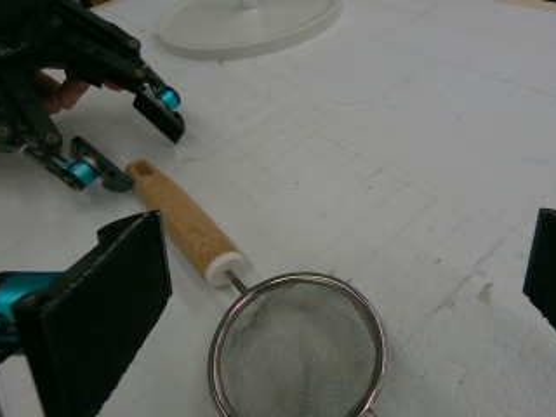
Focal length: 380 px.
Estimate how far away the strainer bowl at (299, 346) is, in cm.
15.6
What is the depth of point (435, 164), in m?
0.221
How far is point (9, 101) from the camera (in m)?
0.208
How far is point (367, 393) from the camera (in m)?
0.138
